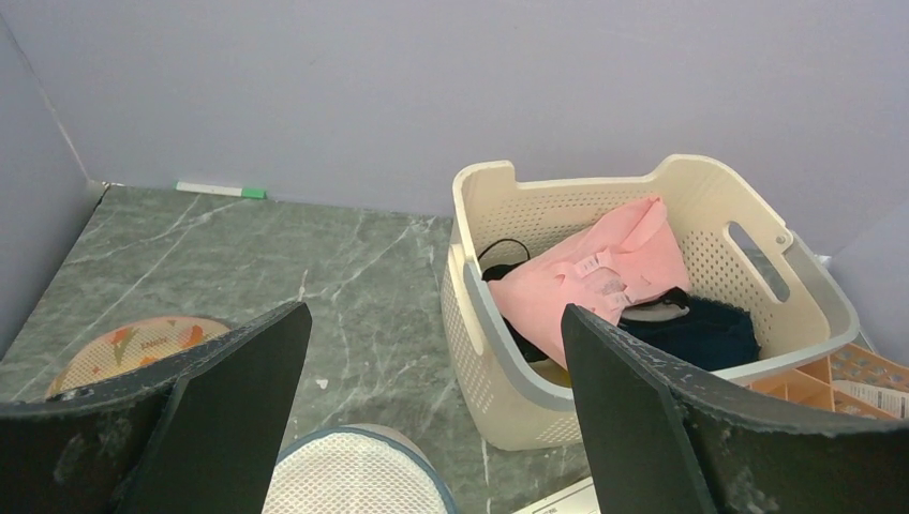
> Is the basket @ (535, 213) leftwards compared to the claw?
no
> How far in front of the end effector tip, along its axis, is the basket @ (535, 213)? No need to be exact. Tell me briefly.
Depth-wise, along the approach, the basket @ (535, 213) lies in front of the fingers by 32 centimeters.
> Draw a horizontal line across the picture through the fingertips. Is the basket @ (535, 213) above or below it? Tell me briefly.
The basket @ (535, 213) appears above the fingertips in the picture.
